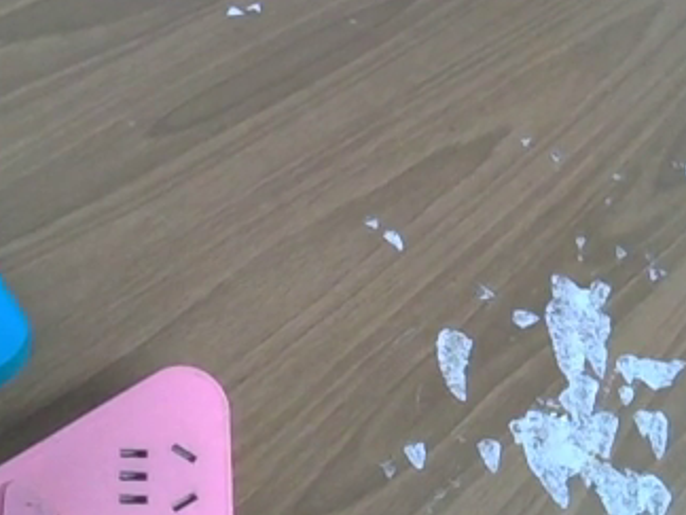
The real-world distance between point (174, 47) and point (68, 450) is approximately 184 millimetres.
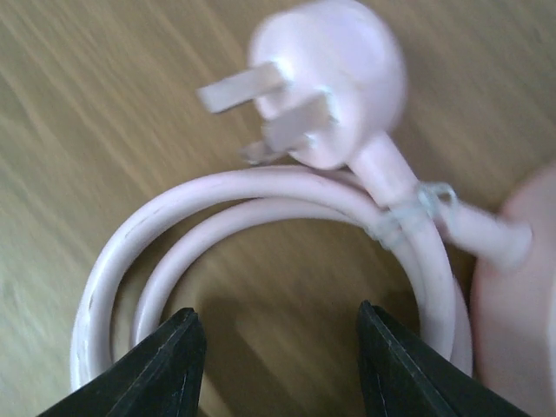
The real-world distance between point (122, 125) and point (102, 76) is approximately 16 millimetres.
